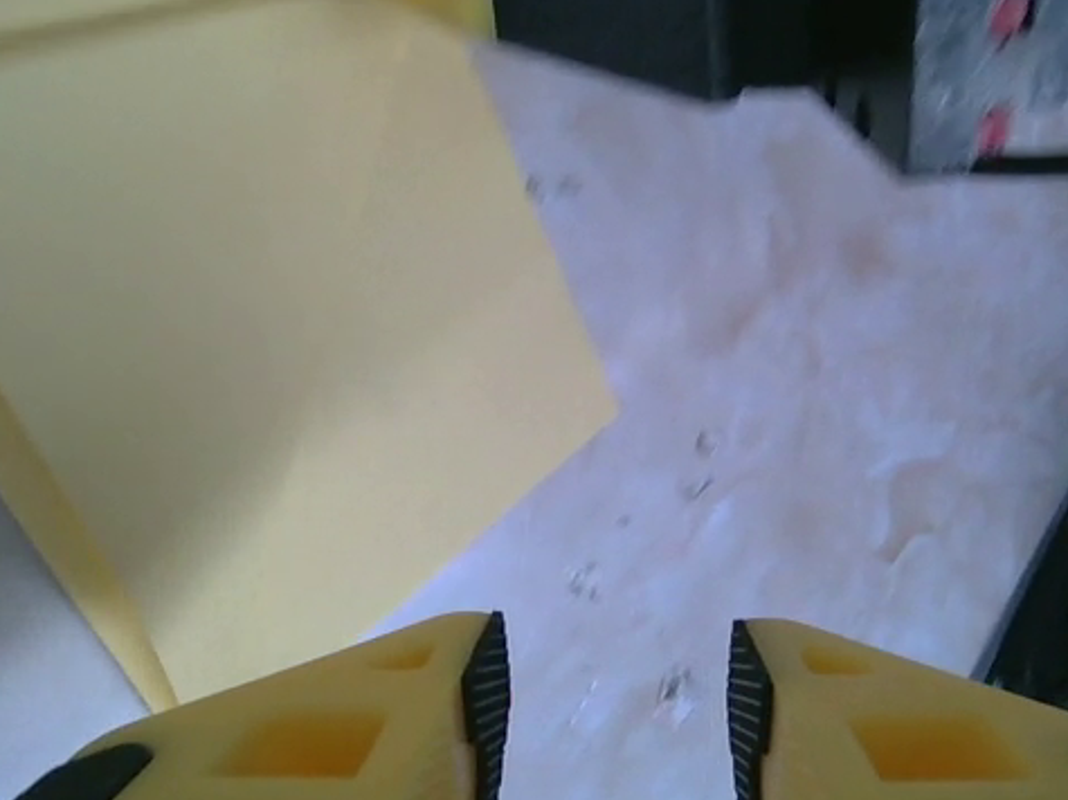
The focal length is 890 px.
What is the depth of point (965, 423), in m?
0.30
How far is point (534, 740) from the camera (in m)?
0.17
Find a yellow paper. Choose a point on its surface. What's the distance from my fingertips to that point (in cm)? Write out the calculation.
Where the fingertips would meet: at (620, 658), depth ≈ 9.4 cm
Yellow paper: at (234, 248), depth ≈ 13.2 cm
Ahead = object depth - fingertip depth = 13.2 - 9.4 = 3.8 cm
Right of the fingertips ≈ -5.7 cm
Down from the fingertips ≈ -4.7 cm
Straight-line distance = √(ahead² + right² + down²) = √(3.8² + (-5.7)² + (-4.7)²) = 8.3 cm
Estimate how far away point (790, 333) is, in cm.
23.0
